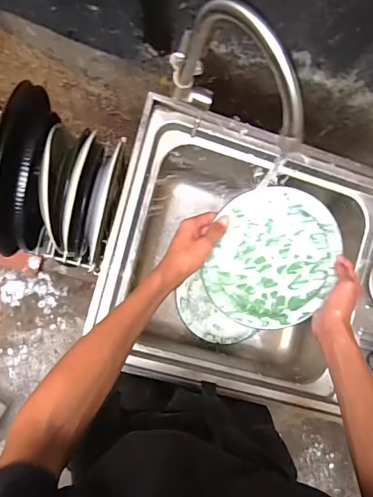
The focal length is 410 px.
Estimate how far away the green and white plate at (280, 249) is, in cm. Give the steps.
Edges: (271, 185), (271, 331)
True size ≈ 21.6 cm
Size in pixels = 331 - 185 = 146 px
Depth = focal length × true size / size in pixels = 410 × 21.6 / 146 = 60.7 cm
